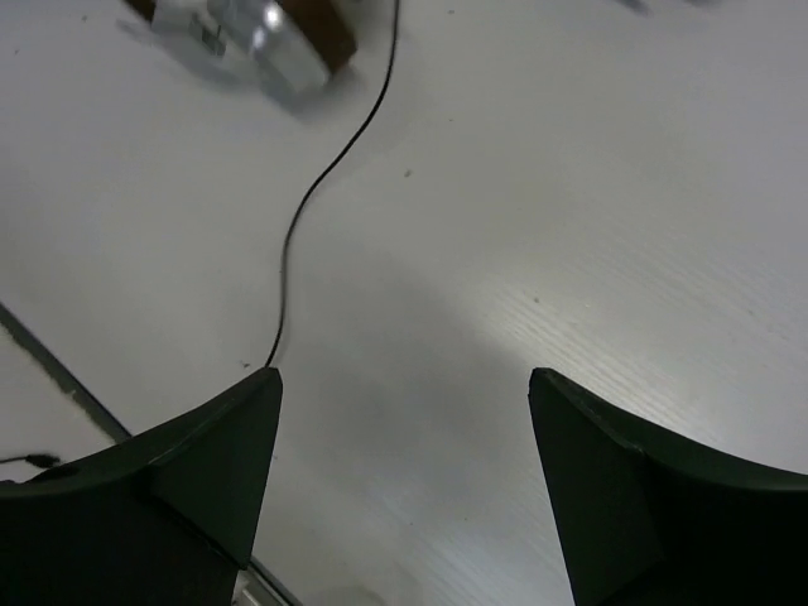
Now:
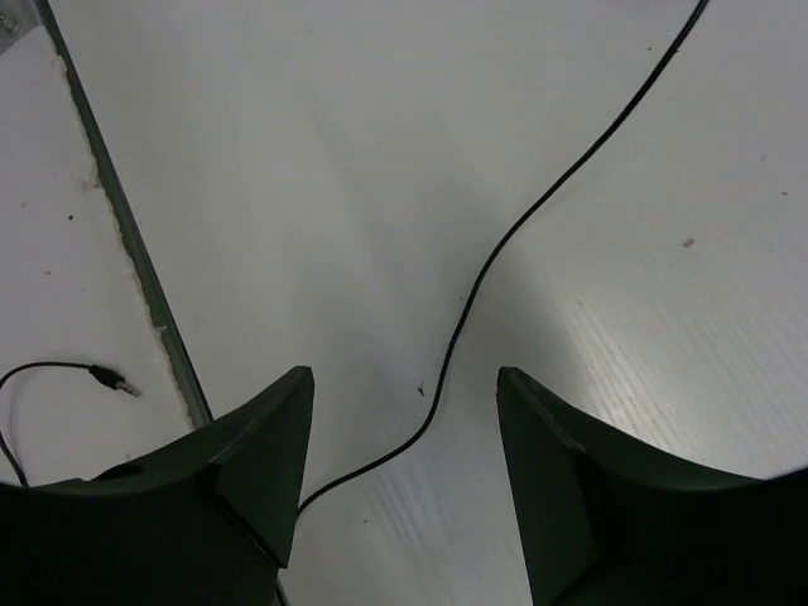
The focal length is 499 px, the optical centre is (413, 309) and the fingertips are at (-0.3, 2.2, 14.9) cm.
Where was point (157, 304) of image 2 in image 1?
[61, 376]
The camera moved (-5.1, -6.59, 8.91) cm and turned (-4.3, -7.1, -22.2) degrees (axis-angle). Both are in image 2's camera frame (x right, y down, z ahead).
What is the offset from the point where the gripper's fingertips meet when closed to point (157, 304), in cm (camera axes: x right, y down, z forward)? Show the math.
Same point in image 1: (61, 376)
Lens distortion: small
Without the rotation = (61, 376) rotated by (4.3, 7.1, 22.2) degrees = (152, 219)
Shift in y = 219 - 304 = -85 px
Pixels from centre = 219 - 309 = -90 px
Depth = (focal length * move down - pixels from centre * move ahead) / shift = (499 * (-6.59) - (-90) * 8.91) / (-85) = (-3288.41 - (-801.9)) / (-85) = -2486.51 / (-85) = 29.3 cm
Right of the camera: about -15.2 cm
Down from the camera: about -0.3 cm
Offset = (right, down, depth) - fingertips = (-15.2, -0.3, 29.3) - (-0.3, 2.2, 14.9) = (-14.9, -2.5, 14.4) cm
Between the fingers? no
